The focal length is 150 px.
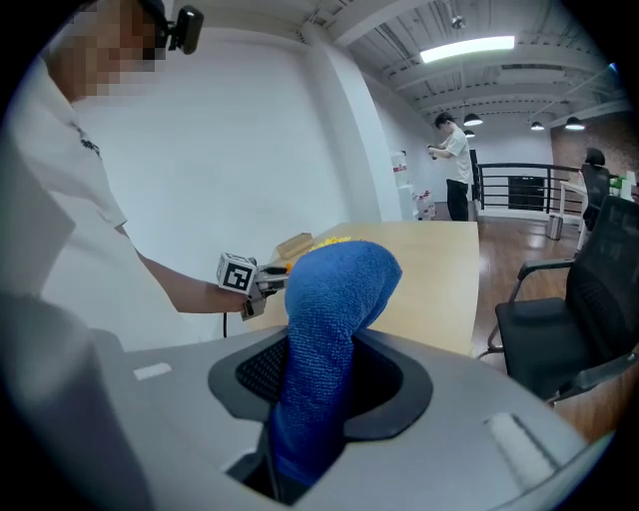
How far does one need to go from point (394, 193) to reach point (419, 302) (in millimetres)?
1487

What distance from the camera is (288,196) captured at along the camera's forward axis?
986mm

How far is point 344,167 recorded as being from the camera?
4.297 feet

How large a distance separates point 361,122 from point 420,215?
6.746 ft

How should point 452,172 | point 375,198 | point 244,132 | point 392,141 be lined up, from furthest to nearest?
point 452,172 → point 392,141 → point 375,198 → point 244,132

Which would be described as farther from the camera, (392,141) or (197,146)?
(392,141)

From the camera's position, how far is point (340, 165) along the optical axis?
4.183ft

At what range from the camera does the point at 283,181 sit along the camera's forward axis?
0.948 metres

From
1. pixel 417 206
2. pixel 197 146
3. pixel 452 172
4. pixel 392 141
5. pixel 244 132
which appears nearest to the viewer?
pixel 197 146

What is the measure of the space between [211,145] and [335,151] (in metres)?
1.011

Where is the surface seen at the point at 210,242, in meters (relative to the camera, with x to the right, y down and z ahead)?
(-0.603, -0.060, 0.711)

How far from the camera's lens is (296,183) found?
3.329 ft

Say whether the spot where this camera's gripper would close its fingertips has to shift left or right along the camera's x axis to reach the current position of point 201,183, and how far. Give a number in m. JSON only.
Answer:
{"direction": "left", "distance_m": 0.636}

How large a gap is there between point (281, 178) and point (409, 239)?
34.19 inches

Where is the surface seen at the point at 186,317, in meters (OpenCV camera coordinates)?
(-0.745, 0.358, 0.630)

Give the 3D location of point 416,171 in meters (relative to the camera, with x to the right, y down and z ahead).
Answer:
(2.050, -1.762, 2.693)

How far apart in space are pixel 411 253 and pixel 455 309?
0.321m

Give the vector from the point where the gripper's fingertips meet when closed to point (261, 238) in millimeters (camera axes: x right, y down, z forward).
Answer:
(-368, -147, 794)

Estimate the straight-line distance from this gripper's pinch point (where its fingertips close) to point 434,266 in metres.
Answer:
0.515

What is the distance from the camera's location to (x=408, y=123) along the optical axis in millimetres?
2521

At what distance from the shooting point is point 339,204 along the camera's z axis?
1306 mm

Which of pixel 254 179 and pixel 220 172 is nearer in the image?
pixel 220 172

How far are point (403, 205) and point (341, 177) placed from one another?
966mm

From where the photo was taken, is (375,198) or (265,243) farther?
(375,198)

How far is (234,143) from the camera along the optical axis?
70.8 centimetres

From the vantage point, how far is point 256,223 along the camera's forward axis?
87.0 centimetres

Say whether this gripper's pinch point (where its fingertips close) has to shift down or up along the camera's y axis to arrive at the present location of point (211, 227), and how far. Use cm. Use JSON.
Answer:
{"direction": "up", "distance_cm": 19.4}
